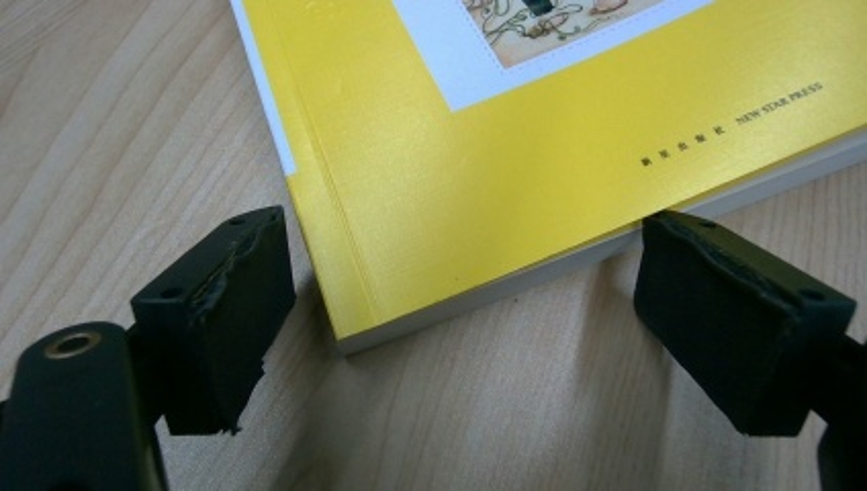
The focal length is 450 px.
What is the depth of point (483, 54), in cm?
10.4
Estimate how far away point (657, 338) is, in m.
0.099
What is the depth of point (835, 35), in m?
0.096
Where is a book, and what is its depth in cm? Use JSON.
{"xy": [491, 172], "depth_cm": 9.3}
